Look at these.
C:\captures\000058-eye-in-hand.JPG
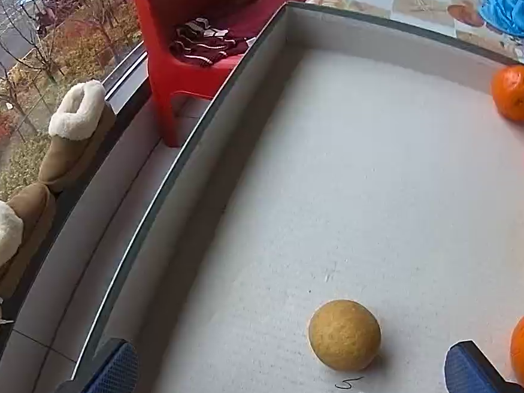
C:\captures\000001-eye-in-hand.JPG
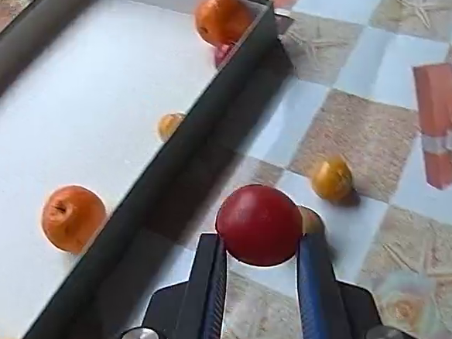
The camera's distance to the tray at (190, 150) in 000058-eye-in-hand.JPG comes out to 0.155 meters.
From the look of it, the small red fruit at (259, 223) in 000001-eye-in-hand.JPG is 0.116 meters from the camera.
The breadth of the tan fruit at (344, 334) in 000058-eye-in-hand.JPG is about 0.027 meters.
